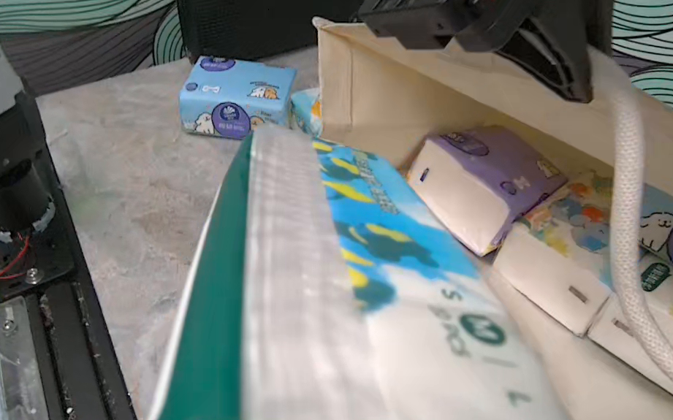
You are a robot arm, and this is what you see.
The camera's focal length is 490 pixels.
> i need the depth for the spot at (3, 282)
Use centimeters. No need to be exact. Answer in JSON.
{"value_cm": 44}
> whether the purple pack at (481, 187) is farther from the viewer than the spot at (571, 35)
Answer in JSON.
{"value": true}
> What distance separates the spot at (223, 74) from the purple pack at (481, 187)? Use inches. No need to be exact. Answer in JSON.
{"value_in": 16}
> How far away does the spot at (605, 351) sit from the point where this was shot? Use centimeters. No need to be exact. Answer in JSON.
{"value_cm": 30}
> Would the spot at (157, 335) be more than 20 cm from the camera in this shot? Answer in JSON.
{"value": true}
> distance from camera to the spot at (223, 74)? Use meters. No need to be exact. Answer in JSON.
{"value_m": 0.62}
